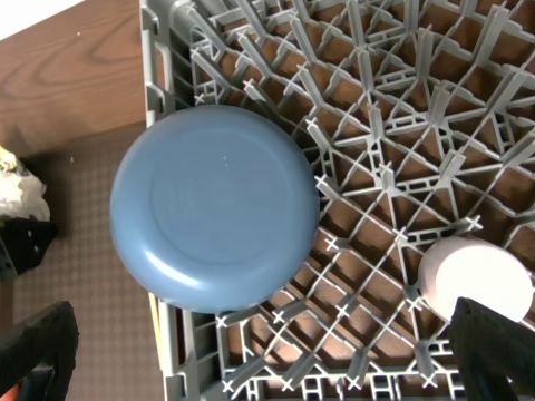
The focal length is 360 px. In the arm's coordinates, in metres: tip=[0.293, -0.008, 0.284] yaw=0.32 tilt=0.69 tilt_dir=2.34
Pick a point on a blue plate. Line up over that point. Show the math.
Blue plate: at (216, 199)
Where the gripper would land: (365, 282)
Gap right in the image ~ -0.108 m
Gap up in the image ~ 0.071 m
Image right, in the arm's axes = (cos(yaw), sin(yaw)) = (cos(0.32), sin(0.32)) = (0.949, 0.315)
Image up, in the arm's axes = (-sin(yaw), cos(yaw)) = (-0.315, 0.949)
Move = gap right * image right + gap up * image up = -0.108 * (0.949, 0.315) + 0.071 * (-0.315, 0.949) = (-0.125, 0.033) m
Target = tip + move = (0.293, -0.008) + (-0.125, 0.033) = (0.168, 0.025) m
Length of the move = sqrt((-0.125)**2 + 0.033**2) = 0.129 m
Already lined up (within 0.02 m)? 0.129 >= 0.02, so no
